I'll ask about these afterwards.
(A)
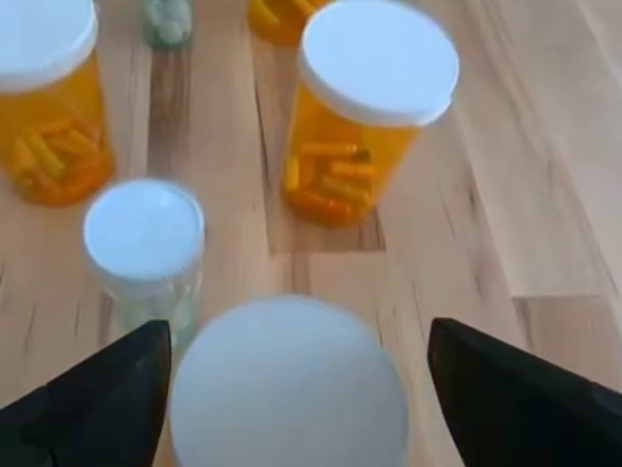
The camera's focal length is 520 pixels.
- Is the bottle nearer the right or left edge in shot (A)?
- Left.
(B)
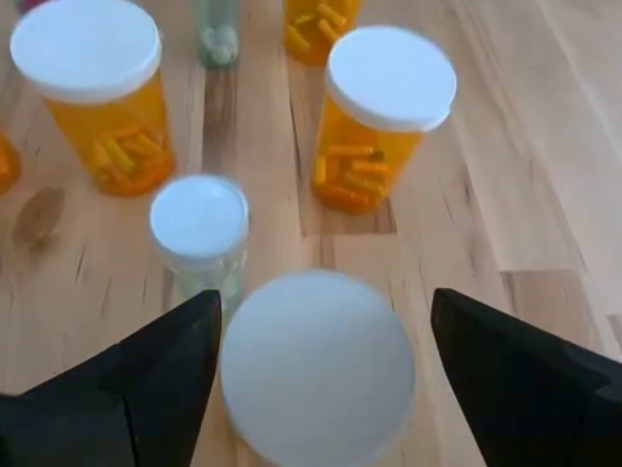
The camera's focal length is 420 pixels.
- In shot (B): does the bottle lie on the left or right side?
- Left.
